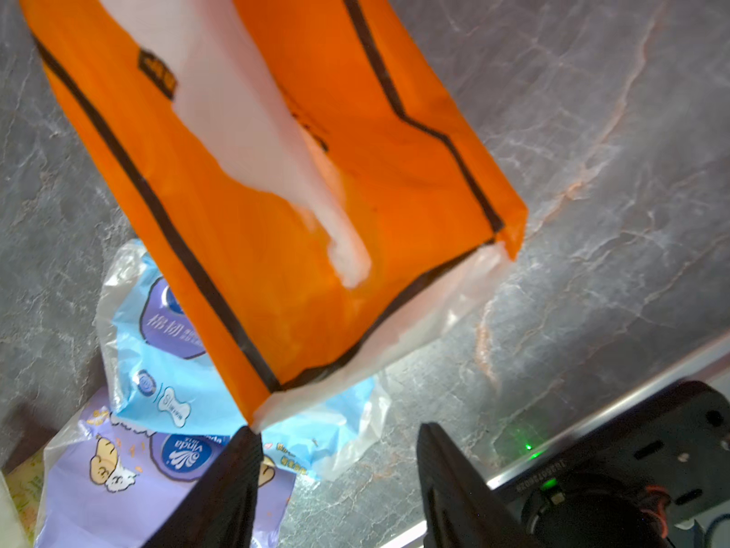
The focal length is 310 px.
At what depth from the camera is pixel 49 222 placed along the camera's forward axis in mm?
176

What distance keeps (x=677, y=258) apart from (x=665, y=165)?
46mm

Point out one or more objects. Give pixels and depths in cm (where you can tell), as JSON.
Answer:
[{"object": "light blue pack", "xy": [168, 331], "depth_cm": 15.3}, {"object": "orange-and-white pack", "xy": [281, 190]}]

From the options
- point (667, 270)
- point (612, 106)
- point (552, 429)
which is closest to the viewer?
point (612, 106)

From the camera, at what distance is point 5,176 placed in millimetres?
168

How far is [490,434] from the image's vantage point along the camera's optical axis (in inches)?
8.23

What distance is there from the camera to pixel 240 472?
7.5 centimetres

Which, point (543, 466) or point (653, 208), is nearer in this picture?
point (653, 208)

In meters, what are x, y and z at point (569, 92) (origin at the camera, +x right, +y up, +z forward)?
(0.096, 0.080, 0.155)

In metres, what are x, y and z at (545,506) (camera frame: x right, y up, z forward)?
(0.106, -0.129, 0.196)

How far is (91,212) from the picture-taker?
17.4 cm

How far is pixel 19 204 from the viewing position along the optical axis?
0.172m

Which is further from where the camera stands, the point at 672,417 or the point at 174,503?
the point at 672,417

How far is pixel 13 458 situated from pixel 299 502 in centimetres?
24.6

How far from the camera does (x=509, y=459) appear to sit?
0.215 m

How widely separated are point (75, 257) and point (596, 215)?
0.308 m

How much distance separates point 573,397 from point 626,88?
0.156 metres

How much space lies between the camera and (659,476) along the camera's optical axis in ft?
0.707
